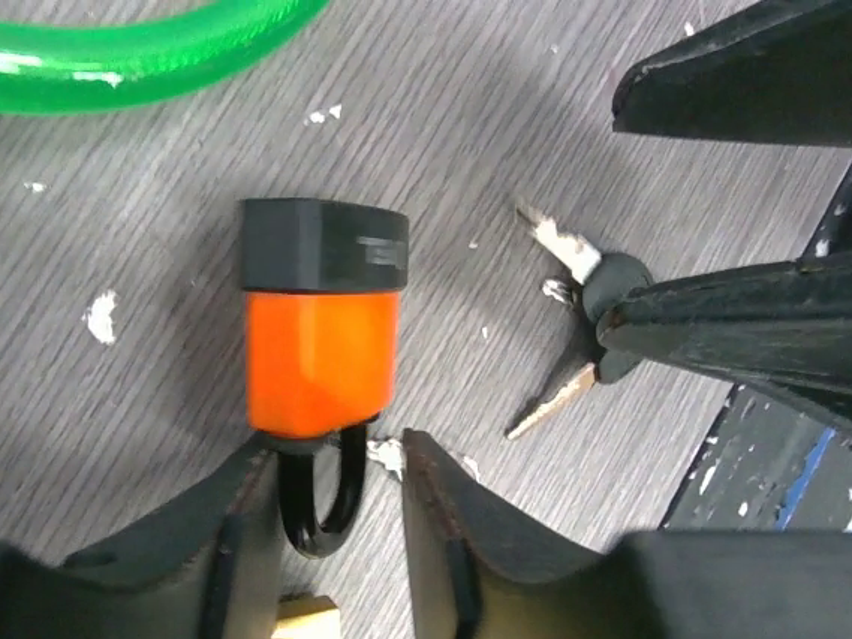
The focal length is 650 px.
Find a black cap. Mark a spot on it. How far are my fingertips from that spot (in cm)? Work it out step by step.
Where the fingertips would meet: pixel (339, 440), depth ≈ 14.9 cm
Black cap: pixel (324, 247), depth ≈ 11.2 cm
Forward = object depth - fingertip depth = 11.2 - 14.9 = -3.7 cm
Right of the fingertips ≈ -0.2 cm
Down from the fingertips ≈ -3.8 cm
Distance = sqrt(forward^2 + right^2 + down^2) = sqrt((-3.7)^2 + (-0.2)^2 + (-3.8)^2) = 5.3 cm
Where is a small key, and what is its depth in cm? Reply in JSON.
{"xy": [607, 276], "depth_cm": 18.2}
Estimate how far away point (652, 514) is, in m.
0.220
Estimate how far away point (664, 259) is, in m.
0.202
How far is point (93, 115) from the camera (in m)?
0.123
